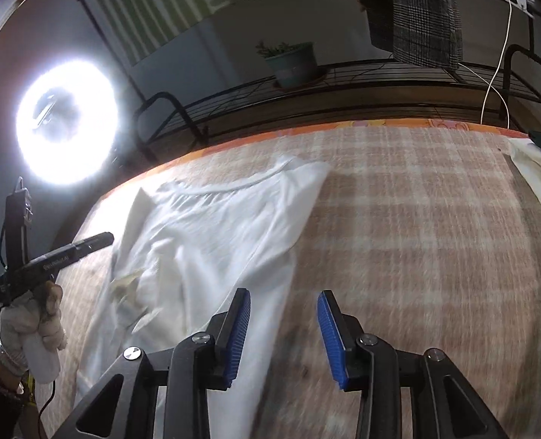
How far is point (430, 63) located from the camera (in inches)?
10.78

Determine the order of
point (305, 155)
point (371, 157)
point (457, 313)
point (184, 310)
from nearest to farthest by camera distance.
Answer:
point (457, 313) < point (184, 310) < point (371, 157) < point (305, 155)

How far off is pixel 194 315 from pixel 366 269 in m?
0.125

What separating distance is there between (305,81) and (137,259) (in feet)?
1.982

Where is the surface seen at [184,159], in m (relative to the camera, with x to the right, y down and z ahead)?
(-0.133, -0.094, 0.337)

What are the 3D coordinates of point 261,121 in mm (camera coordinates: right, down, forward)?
(-44, -439, 980)

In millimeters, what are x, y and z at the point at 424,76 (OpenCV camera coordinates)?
(419, -408, 454)

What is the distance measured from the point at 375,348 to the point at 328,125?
0.809 feet

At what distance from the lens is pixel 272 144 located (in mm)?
260

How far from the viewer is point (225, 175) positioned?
0.841ft

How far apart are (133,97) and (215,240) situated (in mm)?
909

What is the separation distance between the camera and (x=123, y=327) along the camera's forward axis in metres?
0.174

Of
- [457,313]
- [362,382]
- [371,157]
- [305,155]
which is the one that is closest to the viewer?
[362,382]

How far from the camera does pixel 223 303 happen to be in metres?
0.152

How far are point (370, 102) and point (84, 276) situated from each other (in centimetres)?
102.1

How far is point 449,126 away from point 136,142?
919 mm

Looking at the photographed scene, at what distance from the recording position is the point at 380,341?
69mm

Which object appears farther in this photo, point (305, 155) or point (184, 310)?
point (305, 155)

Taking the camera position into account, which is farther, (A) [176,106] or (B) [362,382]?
(A) [176,106]

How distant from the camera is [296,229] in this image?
6.70 inches

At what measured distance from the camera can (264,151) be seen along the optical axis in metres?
0.256

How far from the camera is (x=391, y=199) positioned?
0.513ft
